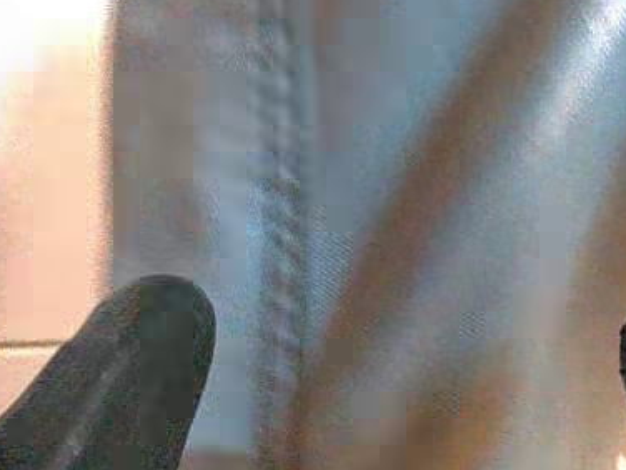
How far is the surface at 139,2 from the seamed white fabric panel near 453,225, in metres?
Looks like 0.074 metres.

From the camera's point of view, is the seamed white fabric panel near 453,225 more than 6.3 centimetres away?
yes

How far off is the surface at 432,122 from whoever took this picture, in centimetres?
Around 11.4 centimetres.

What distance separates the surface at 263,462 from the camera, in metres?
Close to 0.119 metres.

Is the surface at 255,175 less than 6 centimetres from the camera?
no

